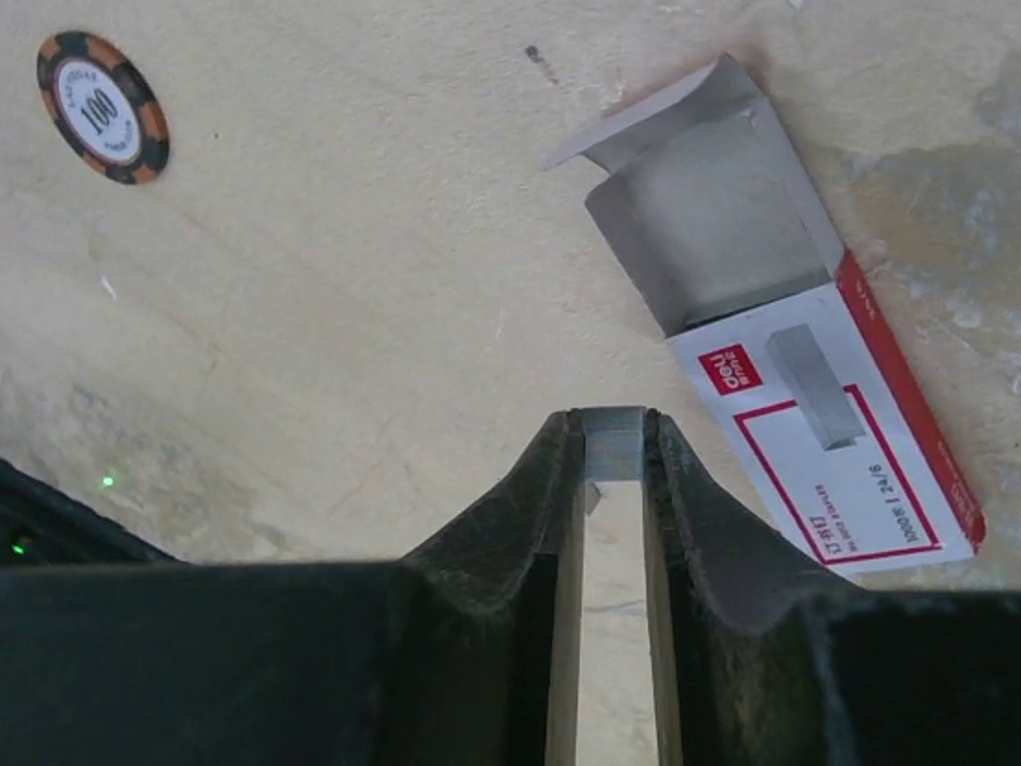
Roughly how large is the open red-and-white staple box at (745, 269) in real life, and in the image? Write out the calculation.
Real span: about 10.8 cm
Edges: (642, 101), (926, 561)
Apparent span = sqrt((926 - 642)^2 + (561 - 101)^2) = 541 px
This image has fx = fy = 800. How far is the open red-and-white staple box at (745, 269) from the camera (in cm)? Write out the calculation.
Depth = focal length * real span / apparent span = 800 * 10.8 / 541 = 16.0 cm
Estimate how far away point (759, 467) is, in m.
0.168
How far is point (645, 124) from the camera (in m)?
0.145
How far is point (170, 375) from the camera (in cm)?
26.4
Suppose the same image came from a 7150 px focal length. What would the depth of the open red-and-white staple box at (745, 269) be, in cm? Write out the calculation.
Depth = focal length * real span / apparent span = 7150 * 10.8 / 541 = 142.7 cm
